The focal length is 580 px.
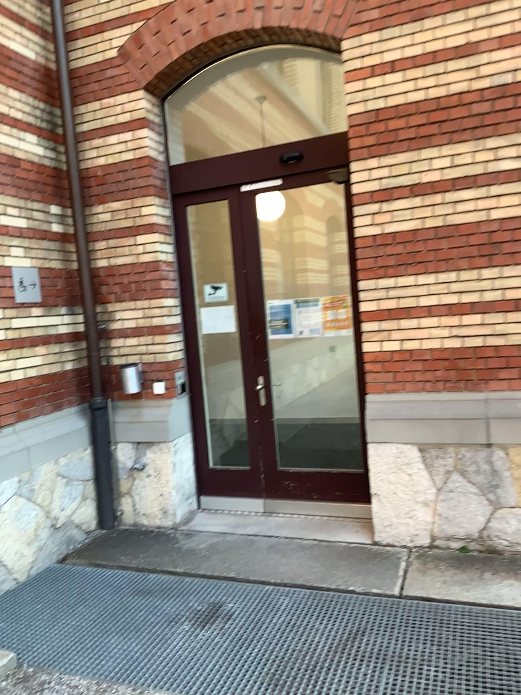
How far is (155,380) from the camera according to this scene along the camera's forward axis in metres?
4.53

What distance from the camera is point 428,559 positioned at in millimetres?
3555

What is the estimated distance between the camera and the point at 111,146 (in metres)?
4.45

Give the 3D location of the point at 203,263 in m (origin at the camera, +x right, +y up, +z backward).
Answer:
(-0.45, 0.62, -4.68)

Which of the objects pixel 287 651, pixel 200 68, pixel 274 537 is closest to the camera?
pixel 287 651

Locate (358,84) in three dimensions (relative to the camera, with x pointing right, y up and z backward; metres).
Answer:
(0.65, 1.67, -3.76)

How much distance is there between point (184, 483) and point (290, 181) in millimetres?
2507

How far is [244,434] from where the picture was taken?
4.62 meters

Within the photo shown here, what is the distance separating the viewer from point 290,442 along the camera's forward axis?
448 centimetres

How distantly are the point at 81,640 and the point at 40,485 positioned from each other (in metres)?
1.30

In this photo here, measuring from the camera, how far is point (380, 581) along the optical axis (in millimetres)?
3354

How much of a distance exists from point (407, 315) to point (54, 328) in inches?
102

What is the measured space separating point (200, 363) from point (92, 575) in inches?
70.3

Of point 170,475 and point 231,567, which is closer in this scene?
point 231,567

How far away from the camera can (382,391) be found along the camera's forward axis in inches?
152

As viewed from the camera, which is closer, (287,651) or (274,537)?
(287,651)

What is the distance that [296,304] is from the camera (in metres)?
4.41

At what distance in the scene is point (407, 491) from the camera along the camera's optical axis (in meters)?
3.78

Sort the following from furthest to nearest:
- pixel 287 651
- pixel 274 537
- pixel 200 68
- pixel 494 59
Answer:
pixel 200 68, pixel 274 537, pixel 494 59, pixel 287 651

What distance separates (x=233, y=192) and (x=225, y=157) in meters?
0.32

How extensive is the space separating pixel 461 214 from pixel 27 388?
314cm

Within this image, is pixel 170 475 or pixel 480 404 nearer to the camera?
pixel 480 404

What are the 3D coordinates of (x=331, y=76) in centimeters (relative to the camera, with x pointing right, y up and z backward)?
(62, 227, -495)
